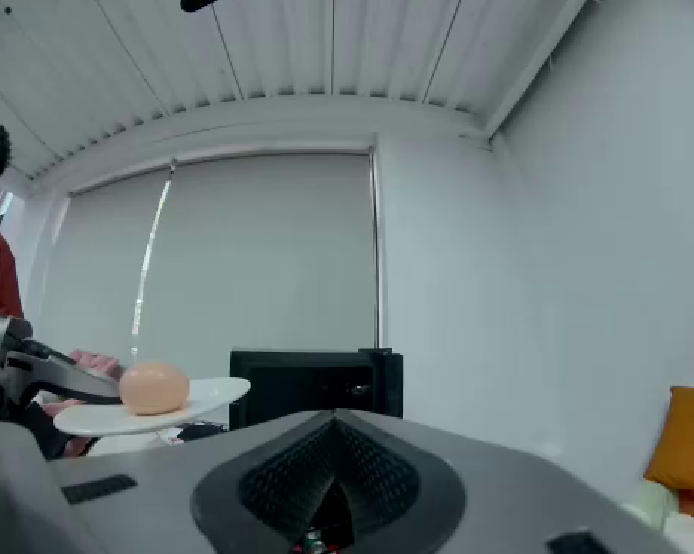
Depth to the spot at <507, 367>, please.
1.142 metres
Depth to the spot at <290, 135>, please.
1.560 metres
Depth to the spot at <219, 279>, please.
1.331 metres
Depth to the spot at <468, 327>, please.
1.188 metres
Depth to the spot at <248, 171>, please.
1.570 metres
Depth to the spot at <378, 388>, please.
0.517 metres
